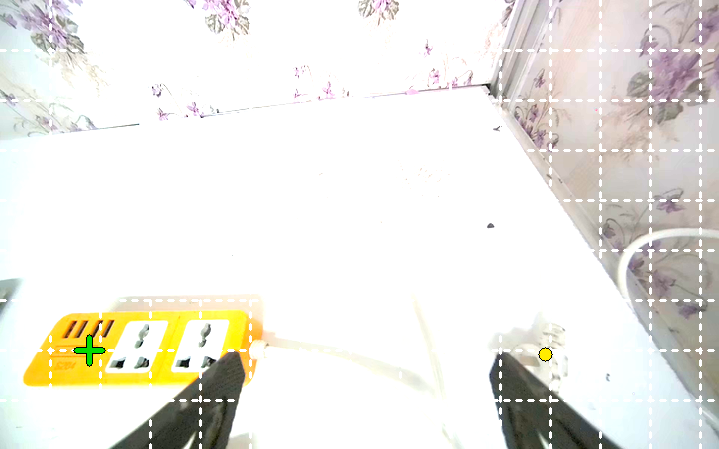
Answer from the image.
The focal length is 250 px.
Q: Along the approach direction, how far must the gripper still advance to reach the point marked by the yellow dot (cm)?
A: 6.5 cm.
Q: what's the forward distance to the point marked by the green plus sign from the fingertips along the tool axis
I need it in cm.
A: 6.7 cm.
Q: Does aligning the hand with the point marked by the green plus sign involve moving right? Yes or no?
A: No.
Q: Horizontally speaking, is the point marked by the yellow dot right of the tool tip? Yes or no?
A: Yes.
